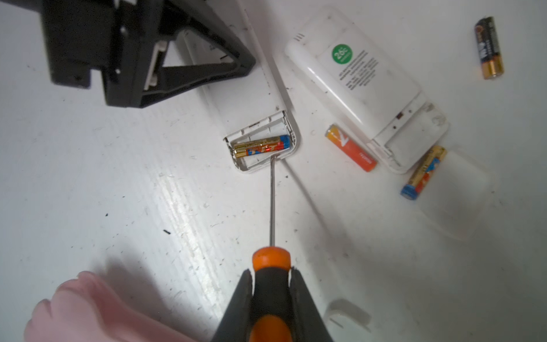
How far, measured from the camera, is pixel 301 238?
0.496 feet

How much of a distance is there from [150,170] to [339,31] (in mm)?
180

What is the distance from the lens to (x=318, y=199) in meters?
0.153

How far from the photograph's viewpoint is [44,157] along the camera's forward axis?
0.165 m

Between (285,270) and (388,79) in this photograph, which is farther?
(388,79)

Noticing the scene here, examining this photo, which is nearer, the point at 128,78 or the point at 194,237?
the point at 128,78

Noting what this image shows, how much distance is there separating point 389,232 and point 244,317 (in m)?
0.131

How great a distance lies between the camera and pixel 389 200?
5.94 inches

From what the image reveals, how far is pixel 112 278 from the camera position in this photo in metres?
0.154

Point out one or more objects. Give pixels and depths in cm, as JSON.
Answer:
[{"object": "orange-and-black screwdriver", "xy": [271, 298], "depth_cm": 7.3}, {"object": "orange battery", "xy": [350, 147], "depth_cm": 14.6}, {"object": "loose white cover", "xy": [349, 317], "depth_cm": 14.4}, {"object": "gold-and-blue battery", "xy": [422, 173], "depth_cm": 14.3}]

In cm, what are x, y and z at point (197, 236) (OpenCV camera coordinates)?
(-6.0, 4.8, 15.4)

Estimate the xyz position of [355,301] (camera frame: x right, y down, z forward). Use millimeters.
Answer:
(61, 90, 146)

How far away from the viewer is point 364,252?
0.488 ft

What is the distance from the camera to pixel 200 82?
0.419ft

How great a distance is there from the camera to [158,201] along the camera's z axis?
0.158 metres

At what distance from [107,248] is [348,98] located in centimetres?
21.7

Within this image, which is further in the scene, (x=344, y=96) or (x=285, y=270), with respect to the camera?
(x=344, y=96)

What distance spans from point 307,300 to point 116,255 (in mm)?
165
